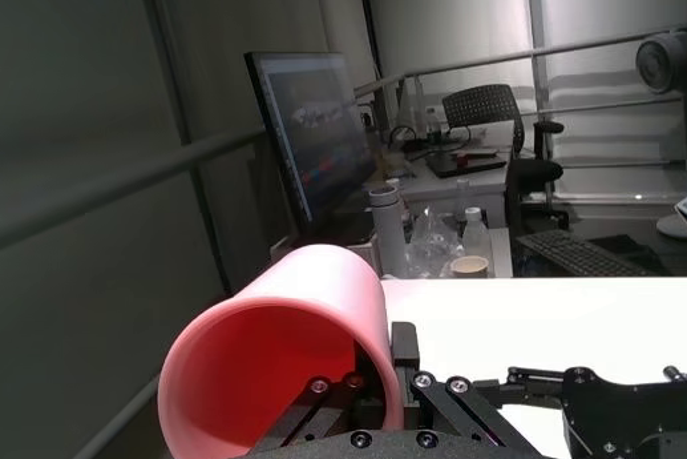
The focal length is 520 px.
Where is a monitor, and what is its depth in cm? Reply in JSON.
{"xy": [303, 91], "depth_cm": 115.3}
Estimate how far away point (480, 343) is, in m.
0.593
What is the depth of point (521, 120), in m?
2.695
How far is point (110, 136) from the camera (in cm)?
108.9
